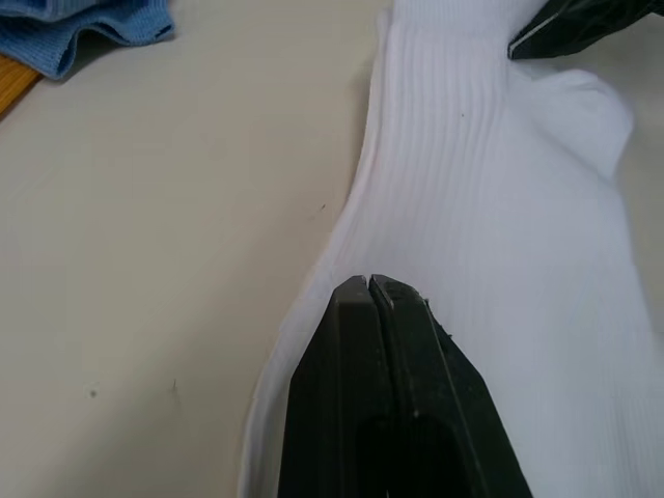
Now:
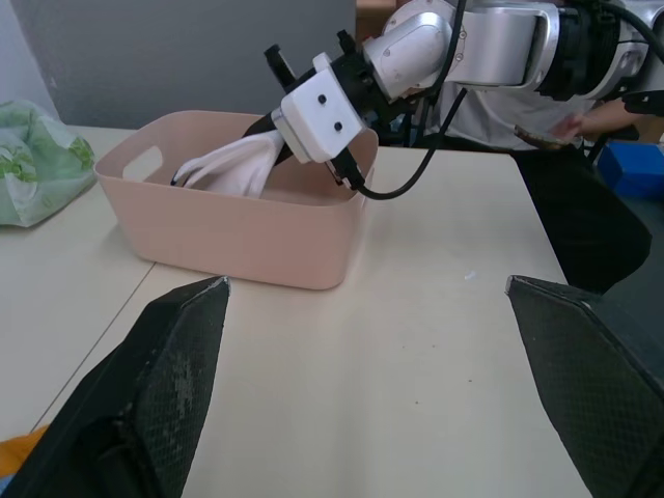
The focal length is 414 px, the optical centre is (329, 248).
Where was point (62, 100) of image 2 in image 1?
out of view
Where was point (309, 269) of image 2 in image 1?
out of view
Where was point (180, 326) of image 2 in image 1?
on the gripper
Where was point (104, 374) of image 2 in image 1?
on the gripper
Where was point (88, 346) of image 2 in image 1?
out of view
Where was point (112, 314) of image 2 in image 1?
out of view
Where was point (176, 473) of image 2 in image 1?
on the gripper
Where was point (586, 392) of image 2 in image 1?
on the gripper
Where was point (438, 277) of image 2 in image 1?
out of view
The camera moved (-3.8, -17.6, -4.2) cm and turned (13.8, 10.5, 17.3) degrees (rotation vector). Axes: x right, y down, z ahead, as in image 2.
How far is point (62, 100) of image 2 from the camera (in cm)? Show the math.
Same point in image 1: out of view, so can't triangulate
Depth ≈ 73.9 cm
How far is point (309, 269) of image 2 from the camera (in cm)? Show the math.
Same point in image 1: out of view, so can't triangulate
Depth ≈ 34.2 cm
